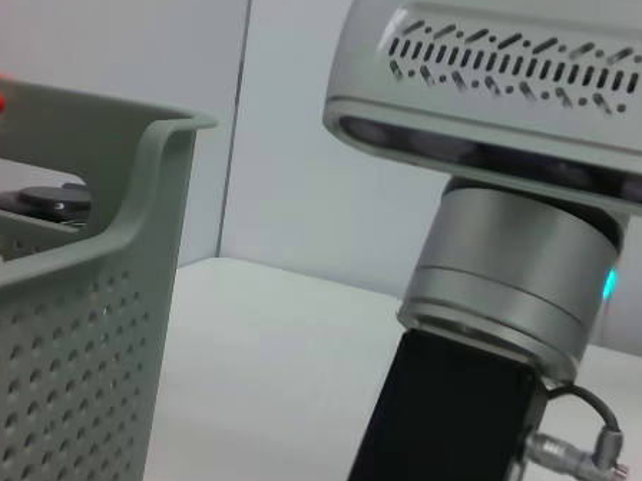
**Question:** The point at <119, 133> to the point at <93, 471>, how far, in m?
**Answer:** 0.144 m

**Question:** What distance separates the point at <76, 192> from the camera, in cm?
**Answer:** 52.7 cm

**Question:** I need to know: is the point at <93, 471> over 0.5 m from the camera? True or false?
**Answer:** false

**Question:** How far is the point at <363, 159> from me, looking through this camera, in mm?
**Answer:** 861 mm

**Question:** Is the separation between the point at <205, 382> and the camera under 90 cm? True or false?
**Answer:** true

